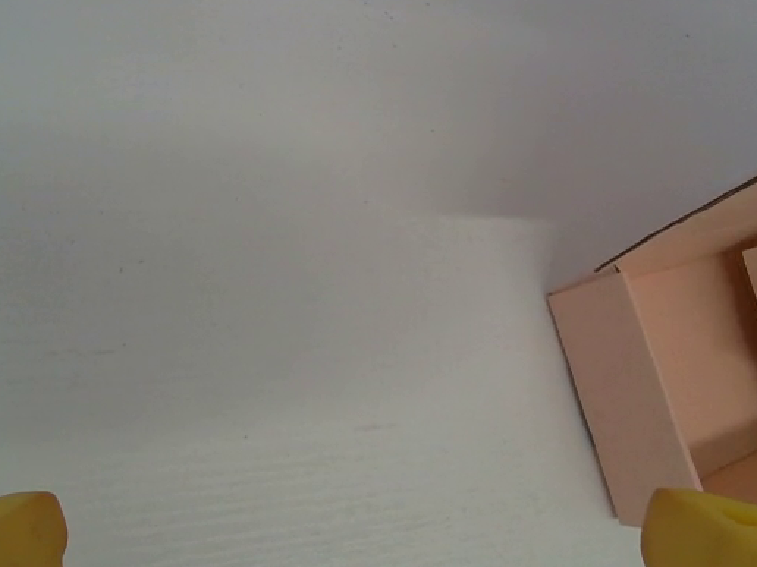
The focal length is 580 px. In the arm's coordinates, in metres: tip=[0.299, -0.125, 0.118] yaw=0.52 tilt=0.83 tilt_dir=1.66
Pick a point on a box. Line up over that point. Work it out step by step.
Box: at (690, 386)
Going straight down, the gripper lands at: (211, 498)
Gap right in the picture: about 0.223 m
Gap up in the picture: about 0.047 m
Picture right, in the arm's axes = (cos(yaw), sin(yaw)) = (cos(0.52), sin(0.52)) = (0.868, 0.497)
Picture up, in the arm's axes = (-sin(yaw), cos(yaw)) = (-0.497, 0.868)
Move = gap right * picture right + gap up * picture up = 0.223 * (0.868, 0.497) + 0.047 * (-0.497, 0.868) = (0.170, 0.152) m
New position = tip + move = (0.299, -0.125) + (0.170, 0.152) = (0.469, 0.027) m
Distance to move = sqrt(0.170^2 + 0.152^2) = 0.228 m
Lined up before the move (within 0.02 m)? 0.228 >= 0.02, so no
